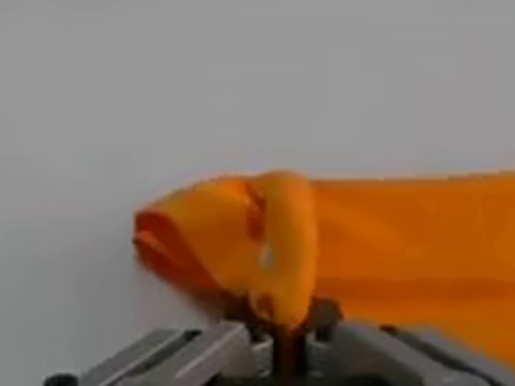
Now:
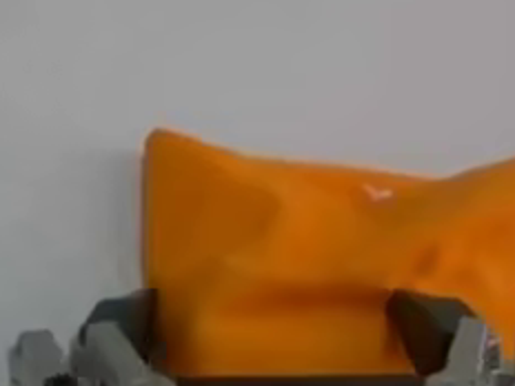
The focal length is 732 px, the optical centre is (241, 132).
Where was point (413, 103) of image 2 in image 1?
out of view
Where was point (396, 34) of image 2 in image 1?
out of view
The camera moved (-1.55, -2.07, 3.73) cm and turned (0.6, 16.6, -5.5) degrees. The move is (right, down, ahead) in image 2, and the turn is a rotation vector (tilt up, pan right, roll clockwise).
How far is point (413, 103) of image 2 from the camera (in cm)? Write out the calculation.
In image 1: out of view, so can't triangulate
Depth ≈ 42.2 cm
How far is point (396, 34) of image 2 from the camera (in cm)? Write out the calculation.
In image 1: out of view, so can't triangulate
Depth ≈ 48.6 cm
